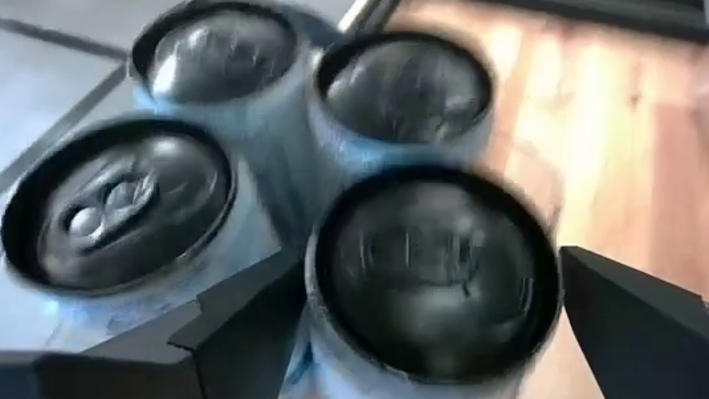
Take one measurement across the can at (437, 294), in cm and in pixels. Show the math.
True size ~ 5.3 cm
Edges: (308, 294), (561, 294)
Size in the image = 561 - 308 = 253 px
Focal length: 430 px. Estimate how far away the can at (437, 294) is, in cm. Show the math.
Distance from the camera = focal length * true size / size in the image = 430 * 5.3 / 253 = 9.0 cm
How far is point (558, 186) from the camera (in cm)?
30.0
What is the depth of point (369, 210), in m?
0.100
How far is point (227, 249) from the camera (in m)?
0.103
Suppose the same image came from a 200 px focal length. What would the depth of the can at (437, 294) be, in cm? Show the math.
Distance from the camera = focal length * true size / size in the image = 200 * 5.3 / 253 = 4.2 cm
